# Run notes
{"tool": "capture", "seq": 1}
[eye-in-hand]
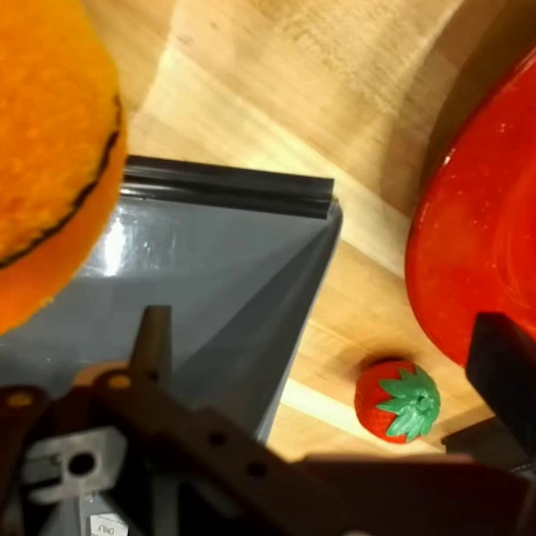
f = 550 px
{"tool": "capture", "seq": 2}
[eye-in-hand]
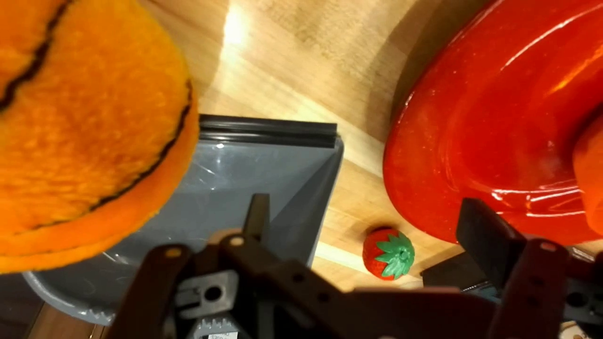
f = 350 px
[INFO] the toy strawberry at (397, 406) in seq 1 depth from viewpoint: 28.0 centimetres.
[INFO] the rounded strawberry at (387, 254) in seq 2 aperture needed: 4.4 centimetres.
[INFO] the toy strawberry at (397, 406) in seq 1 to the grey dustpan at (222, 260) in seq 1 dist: 12.2 centimetres.
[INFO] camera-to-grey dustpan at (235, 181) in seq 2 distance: 24.7 centimetres.
